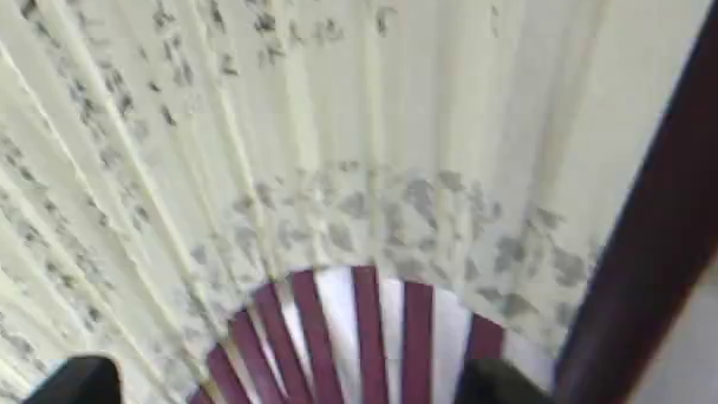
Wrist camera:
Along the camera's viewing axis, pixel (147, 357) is thirteen inches out.
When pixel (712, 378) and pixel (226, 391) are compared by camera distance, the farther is pixel (226, 391).
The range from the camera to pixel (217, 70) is eleven inches.
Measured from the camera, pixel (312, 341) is ten inches away.
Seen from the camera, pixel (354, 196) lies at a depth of nine inches.
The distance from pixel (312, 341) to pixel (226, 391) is two inches.
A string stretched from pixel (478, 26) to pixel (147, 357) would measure seven inches.
